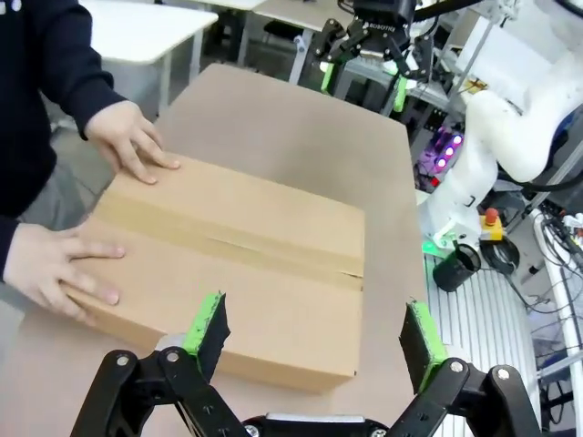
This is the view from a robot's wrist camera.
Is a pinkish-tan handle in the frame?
No

